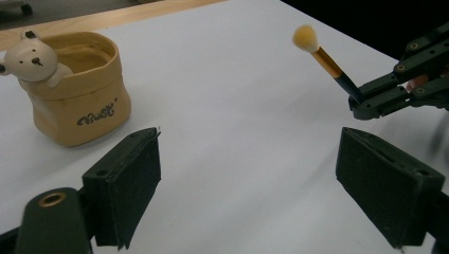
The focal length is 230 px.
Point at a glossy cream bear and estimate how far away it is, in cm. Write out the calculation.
Location: (30, 56)
Edge pixels: (21, 82), (52, 48)
Span in pixels = √((52 - 21)² + (82 - 48)²) = 46 px
Physical span ≈ 3.0 cm
Distance from the camera = focal length · physical span / span in pixels = 230 · 3.0 / 46 = 15.0 cm
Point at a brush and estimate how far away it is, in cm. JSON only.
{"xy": [324, 56], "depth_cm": 14.4}
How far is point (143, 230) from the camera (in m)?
0.180
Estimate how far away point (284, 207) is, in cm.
20.9
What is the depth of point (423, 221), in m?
0.062
